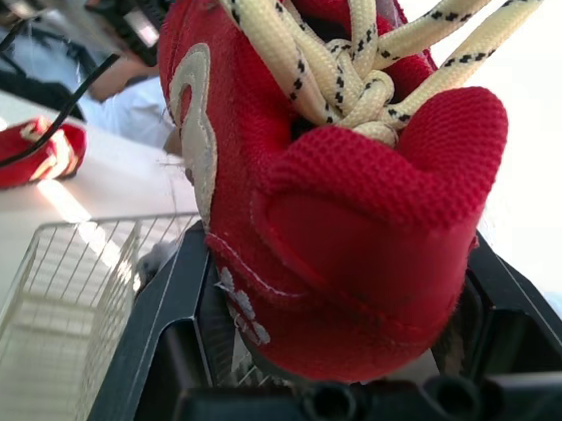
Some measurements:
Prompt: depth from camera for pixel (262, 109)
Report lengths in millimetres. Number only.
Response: 64

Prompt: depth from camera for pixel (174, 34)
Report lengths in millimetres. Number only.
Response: 109

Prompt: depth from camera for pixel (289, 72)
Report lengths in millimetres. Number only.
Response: 60

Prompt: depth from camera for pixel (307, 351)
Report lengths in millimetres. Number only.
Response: 68

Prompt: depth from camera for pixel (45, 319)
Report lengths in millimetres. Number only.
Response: 356

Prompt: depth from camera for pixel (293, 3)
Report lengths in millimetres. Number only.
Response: 76

